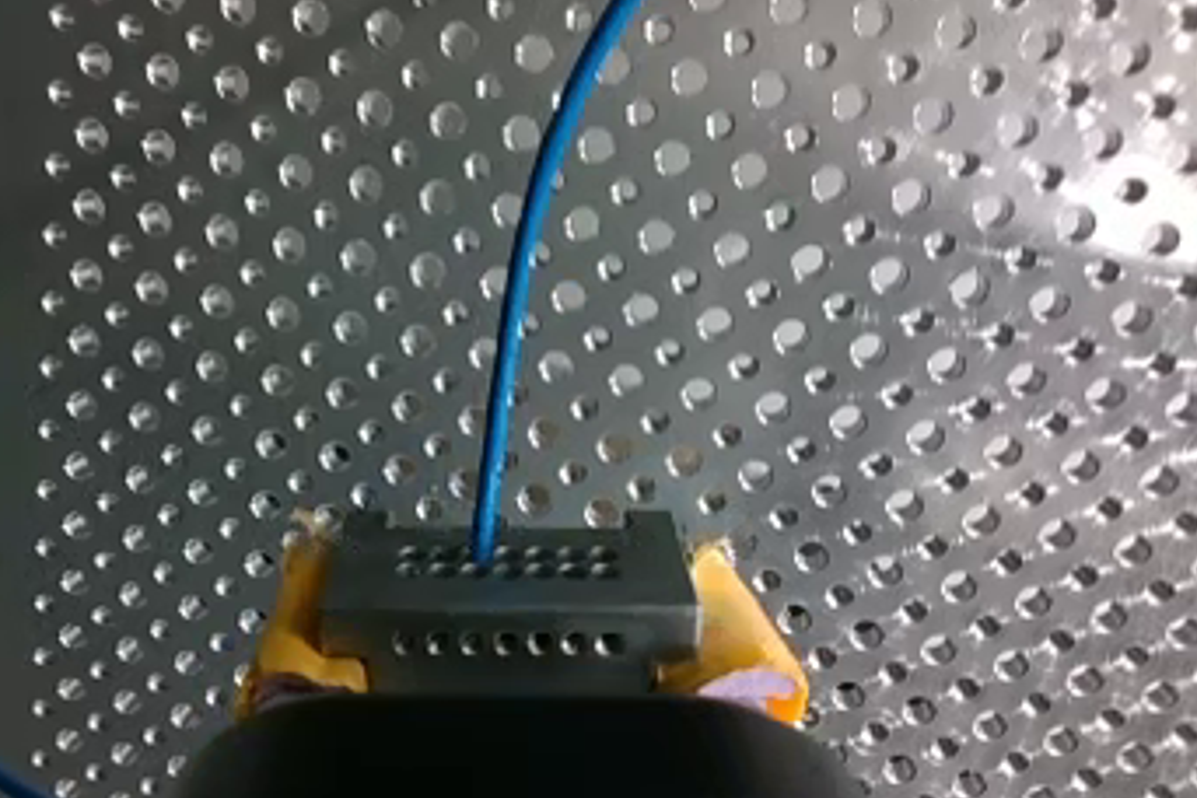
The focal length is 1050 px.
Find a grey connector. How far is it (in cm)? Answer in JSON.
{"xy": [509, 645], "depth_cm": 11.9}
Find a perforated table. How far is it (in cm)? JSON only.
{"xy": [974, 344], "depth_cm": 27.4}
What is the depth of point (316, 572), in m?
0.129
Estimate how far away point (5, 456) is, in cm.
33.1
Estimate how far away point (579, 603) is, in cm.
11.6
